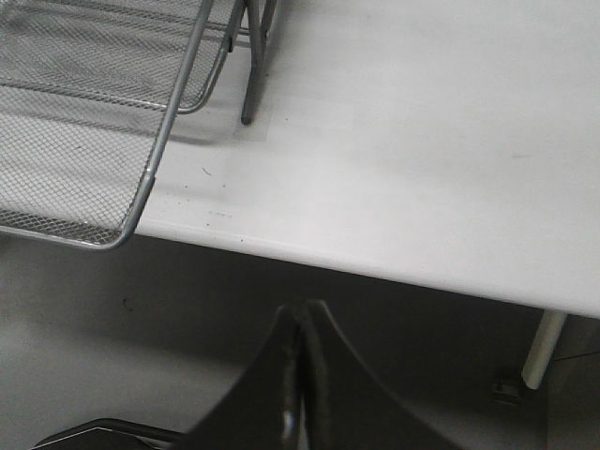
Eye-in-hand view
Is the leg at (256, 66) at less than 0.27 metres from the camera? Answer yes or no. Answer: no
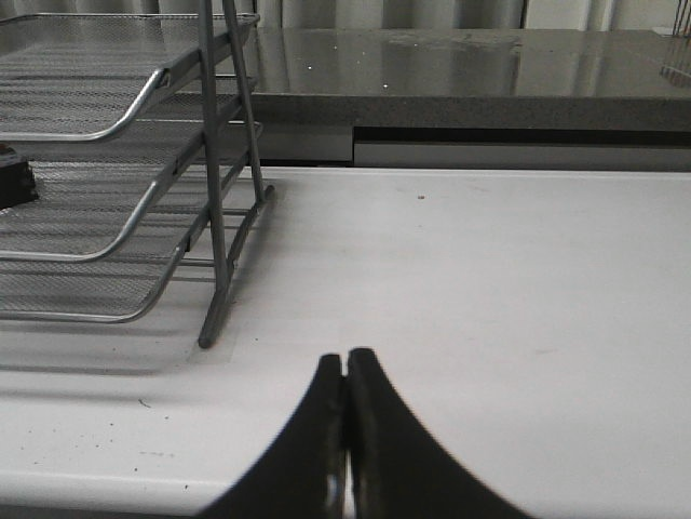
Is the surface at (536, 277) at less than 0.3 metres from the camera? Answer yes or no. Answer: no
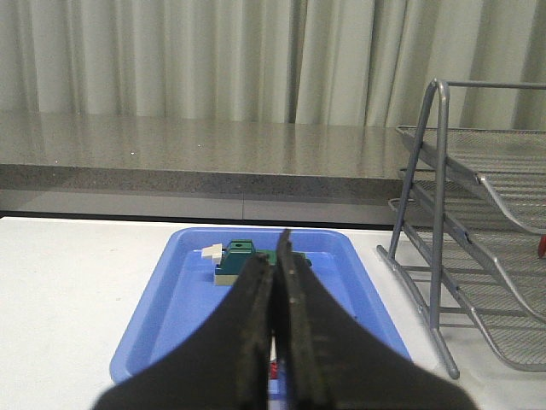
Is the surface at (243, 307) at less than 0.14 metres from the camera? Answer yes or no. Answer: yes
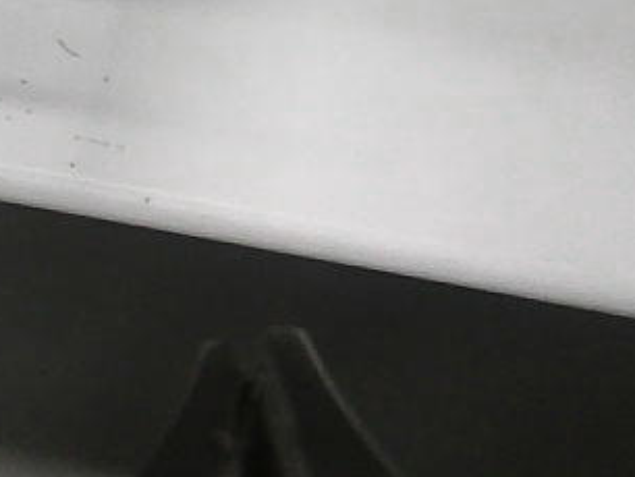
Is the surface at (430, 417) at less than 0.5 metres from the camera? Answer yes or no. Answer: no
